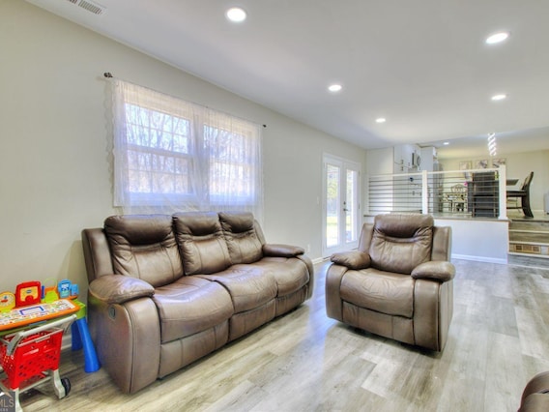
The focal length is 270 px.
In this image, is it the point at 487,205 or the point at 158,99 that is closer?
the point at 158,99

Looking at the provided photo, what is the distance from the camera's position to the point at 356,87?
3.35m

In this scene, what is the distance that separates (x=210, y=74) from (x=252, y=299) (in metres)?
2.41

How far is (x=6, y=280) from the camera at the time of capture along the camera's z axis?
1790mm

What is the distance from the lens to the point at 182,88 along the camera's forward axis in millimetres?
2861

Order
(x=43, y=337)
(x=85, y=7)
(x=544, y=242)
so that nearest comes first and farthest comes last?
(x=43, y=337), (x=85, y=7), (x=544, y=242)

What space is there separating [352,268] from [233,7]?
2.33m

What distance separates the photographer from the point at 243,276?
7.68 ft

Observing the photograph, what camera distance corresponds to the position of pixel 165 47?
2.46 m

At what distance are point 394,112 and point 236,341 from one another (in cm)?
398

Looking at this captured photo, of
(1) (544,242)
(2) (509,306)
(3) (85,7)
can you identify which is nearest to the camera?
(3) (85,7)

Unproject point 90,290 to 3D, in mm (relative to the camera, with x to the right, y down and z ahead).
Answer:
(-1267, 580, 1799)

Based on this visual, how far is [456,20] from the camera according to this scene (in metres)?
2.14

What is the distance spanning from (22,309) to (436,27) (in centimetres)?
358

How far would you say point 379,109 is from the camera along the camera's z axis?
4.16 m

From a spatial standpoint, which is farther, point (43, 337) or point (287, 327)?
point (287, 327)

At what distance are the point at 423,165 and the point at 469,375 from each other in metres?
7.47

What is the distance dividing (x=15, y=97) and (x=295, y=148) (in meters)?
3.48

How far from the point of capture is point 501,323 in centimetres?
260

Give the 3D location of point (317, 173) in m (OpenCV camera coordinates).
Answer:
(0.79, -0.60, 5.07)

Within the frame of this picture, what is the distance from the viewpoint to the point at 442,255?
2507 mm

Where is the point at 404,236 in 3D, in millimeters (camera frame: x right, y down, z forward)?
(1298, 305, 2777)
